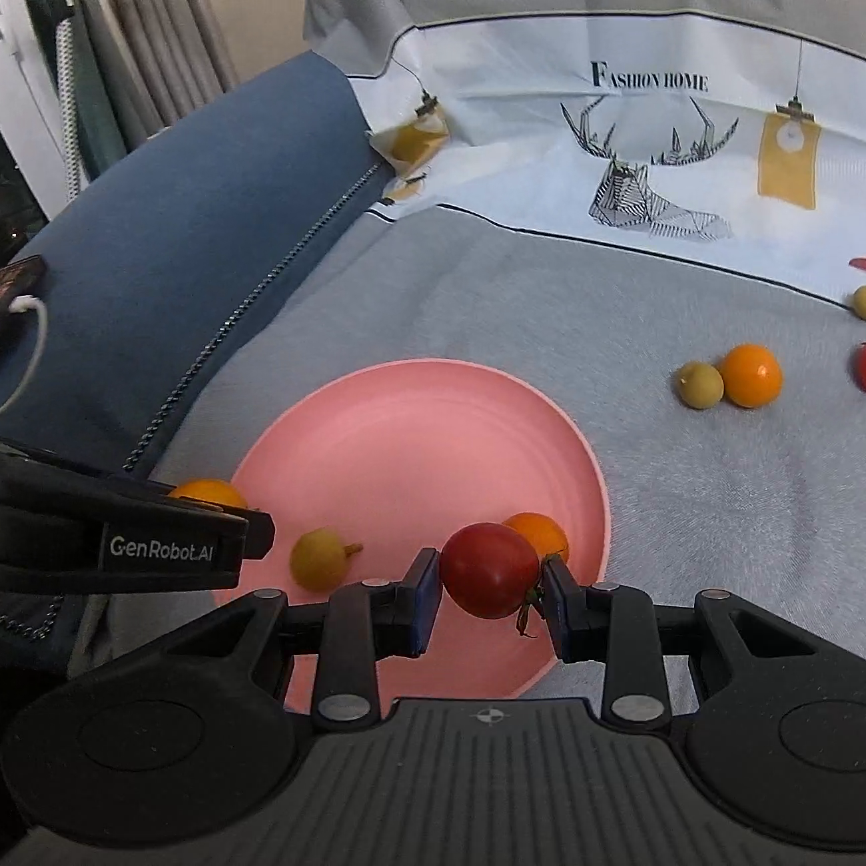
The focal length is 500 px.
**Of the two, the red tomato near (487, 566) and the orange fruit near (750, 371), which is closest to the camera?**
It looks like the red tomato is nearer.

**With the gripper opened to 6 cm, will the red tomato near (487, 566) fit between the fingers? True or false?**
true

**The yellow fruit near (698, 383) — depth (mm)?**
Close to 271 mm.

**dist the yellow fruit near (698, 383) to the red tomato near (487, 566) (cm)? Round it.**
roughly 20 cm

